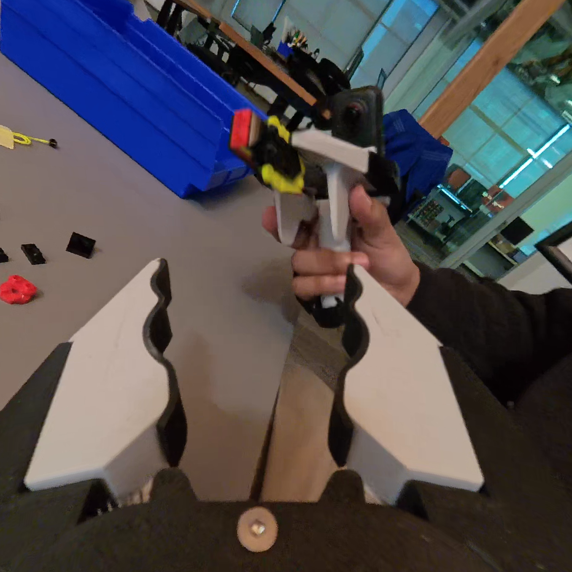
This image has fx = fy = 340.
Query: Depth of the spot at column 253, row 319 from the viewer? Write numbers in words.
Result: thirty-two centimetres
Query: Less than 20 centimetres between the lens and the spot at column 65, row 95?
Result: no
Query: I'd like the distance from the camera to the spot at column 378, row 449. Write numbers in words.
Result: seven centimetres
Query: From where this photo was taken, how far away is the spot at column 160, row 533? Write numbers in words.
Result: five centimetres
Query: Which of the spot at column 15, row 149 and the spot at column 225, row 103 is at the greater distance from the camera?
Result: the spot at column 225, row 103
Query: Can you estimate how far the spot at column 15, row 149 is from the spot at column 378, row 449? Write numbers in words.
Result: thirty-five centimetres
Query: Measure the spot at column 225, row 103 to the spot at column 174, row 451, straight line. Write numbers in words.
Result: fifty-six centimetres
